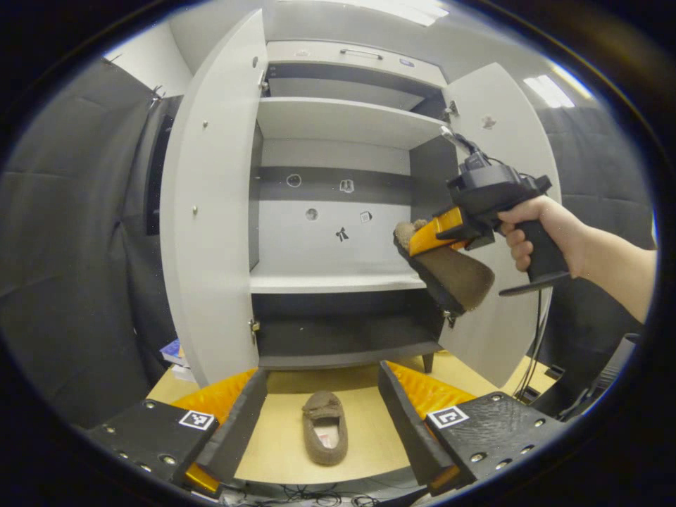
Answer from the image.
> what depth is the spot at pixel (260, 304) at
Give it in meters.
0.651m
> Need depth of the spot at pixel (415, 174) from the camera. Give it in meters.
0.662m
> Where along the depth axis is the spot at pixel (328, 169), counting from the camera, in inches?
25.3in
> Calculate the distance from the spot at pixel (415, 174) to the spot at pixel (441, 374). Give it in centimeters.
69.3cm
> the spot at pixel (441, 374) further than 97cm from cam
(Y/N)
N
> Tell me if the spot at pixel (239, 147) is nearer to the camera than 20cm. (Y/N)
N
